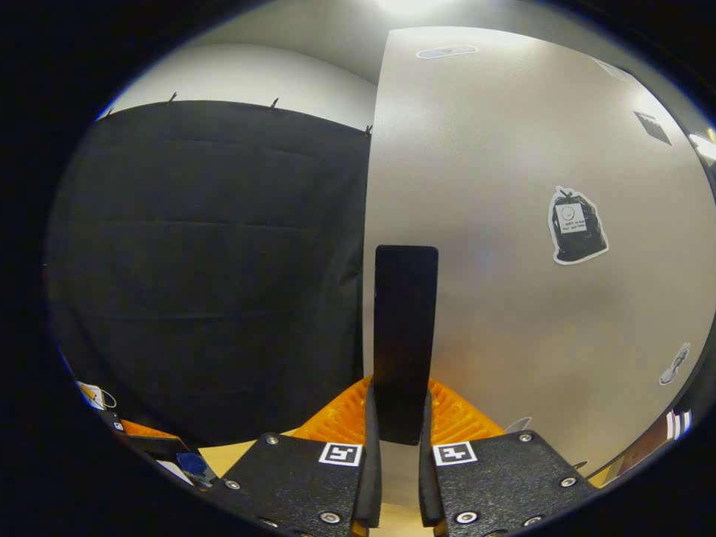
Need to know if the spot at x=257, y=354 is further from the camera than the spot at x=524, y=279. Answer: yes
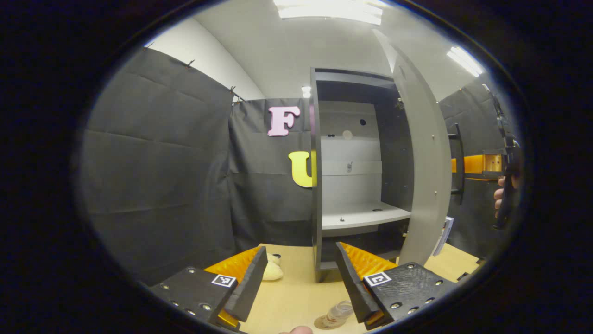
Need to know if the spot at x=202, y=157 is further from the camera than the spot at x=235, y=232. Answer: no
